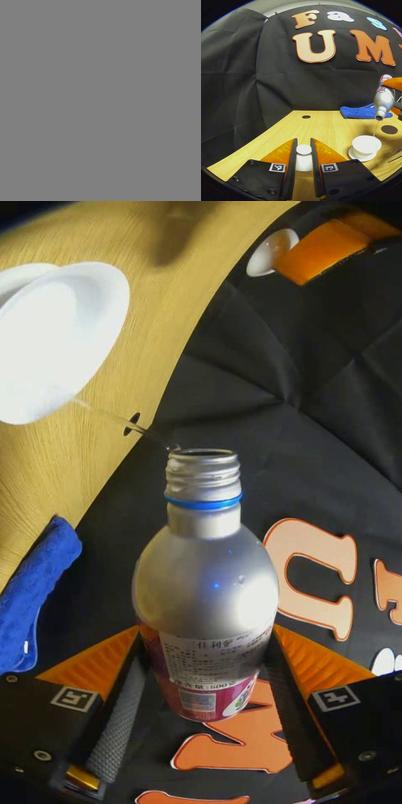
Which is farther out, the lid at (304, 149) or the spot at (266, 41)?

spot at (266, 41)

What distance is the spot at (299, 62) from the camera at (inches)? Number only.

23

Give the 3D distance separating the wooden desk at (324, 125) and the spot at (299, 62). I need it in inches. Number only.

19

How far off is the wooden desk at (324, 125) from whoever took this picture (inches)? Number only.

17

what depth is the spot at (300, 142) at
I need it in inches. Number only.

11

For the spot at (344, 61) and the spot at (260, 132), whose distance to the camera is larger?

spot at (260, 132)

